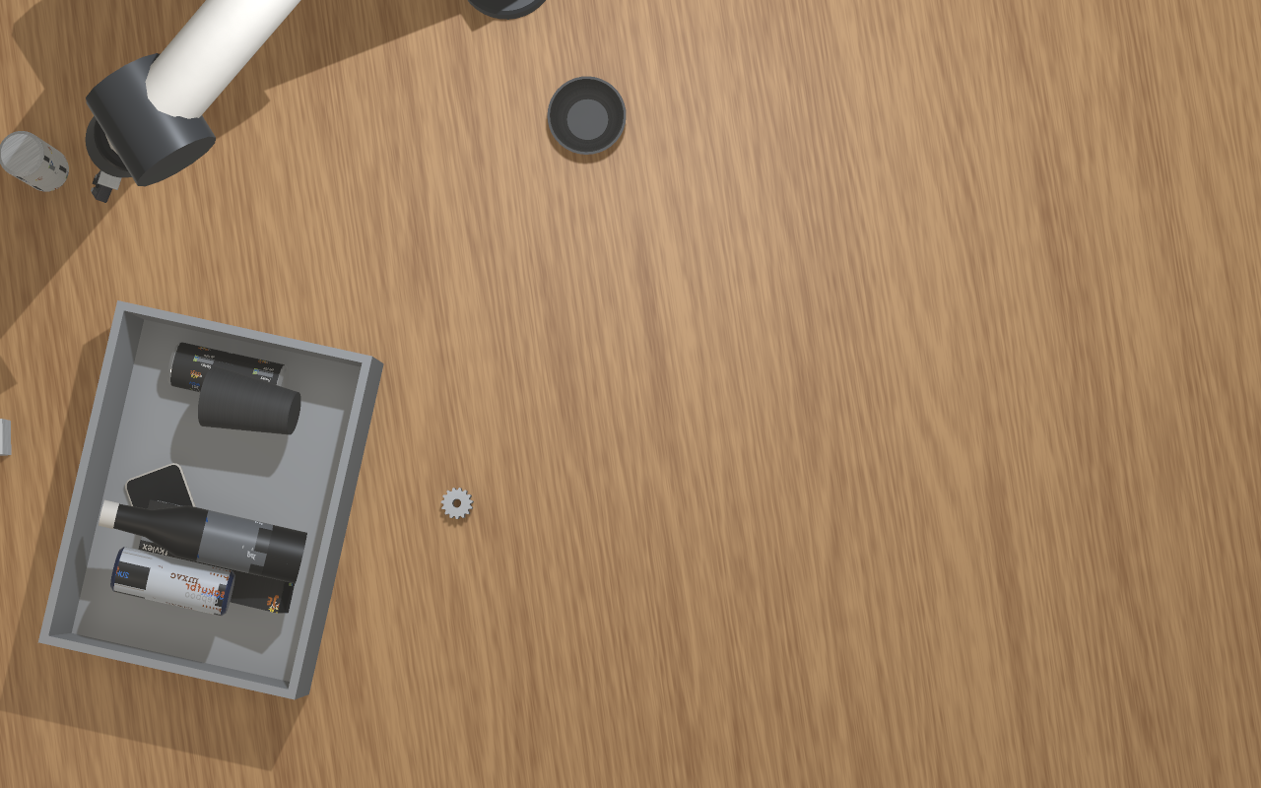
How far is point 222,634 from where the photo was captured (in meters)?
3.192

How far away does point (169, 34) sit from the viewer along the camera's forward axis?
324.0cm

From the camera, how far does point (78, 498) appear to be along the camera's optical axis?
308.7 centimetres

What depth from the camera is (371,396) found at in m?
3.165

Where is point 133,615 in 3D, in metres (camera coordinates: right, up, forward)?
(-0.587, -0.261, 3.195)

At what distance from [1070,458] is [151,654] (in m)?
1.099

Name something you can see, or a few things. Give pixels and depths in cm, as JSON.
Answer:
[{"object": "bottle", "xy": [214, 538], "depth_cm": 305.5}]

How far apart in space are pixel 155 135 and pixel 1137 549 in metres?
1.269

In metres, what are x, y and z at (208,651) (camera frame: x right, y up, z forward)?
(-0.498, -0.304, 3.191)

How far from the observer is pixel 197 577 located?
307.7 cm

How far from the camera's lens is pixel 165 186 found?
3.229 meters

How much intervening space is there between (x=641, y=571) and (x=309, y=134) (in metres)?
0.654

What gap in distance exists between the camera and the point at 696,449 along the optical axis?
3197 mm

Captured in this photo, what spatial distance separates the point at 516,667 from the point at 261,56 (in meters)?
0.789

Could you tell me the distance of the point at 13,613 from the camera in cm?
320.1
